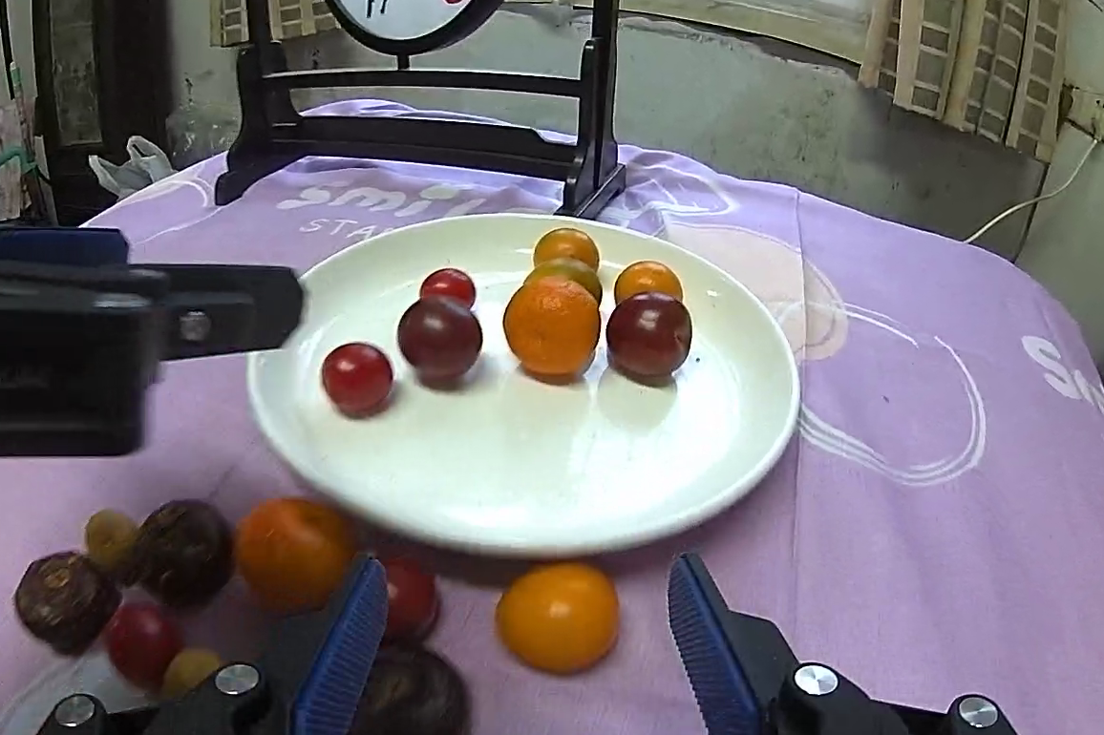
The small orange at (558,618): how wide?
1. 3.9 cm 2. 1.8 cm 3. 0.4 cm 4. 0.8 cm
1. 3.9 cm
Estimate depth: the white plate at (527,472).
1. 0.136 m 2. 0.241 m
2. 0.241 m
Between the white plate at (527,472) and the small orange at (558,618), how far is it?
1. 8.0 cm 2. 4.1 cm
1. 8.0 cm
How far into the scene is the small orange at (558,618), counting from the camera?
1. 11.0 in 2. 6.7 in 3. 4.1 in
2. 6.7 in
